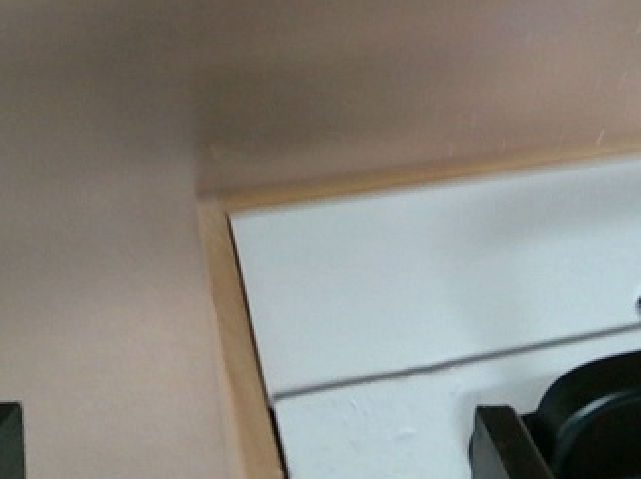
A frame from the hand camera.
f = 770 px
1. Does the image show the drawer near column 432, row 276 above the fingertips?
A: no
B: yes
B: yes
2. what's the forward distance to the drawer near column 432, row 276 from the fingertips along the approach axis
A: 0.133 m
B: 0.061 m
A: 0.133 m
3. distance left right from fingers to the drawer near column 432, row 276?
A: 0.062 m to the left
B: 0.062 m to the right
B: 0.062 m to the right
